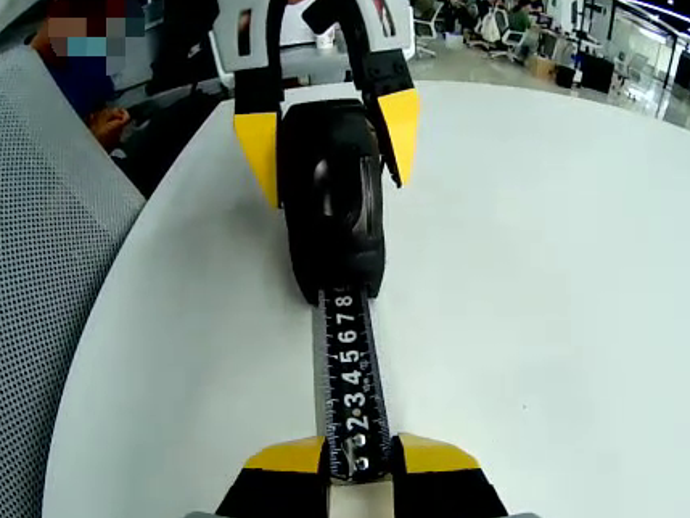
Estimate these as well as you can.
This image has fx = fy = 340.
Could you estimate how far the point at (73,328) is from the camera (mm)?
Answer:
About 182 millimetres
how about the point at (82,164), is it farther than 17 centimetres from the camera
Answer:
Yes
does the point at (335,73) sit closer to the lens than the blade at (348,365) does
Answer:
No
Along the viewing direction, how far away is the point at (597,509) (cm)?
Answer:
About 8.2 centimetres
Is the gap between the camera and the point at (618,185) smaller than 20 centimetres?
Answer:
No
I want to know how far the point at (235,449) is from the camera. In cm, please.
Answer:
About 12.0 centimetres
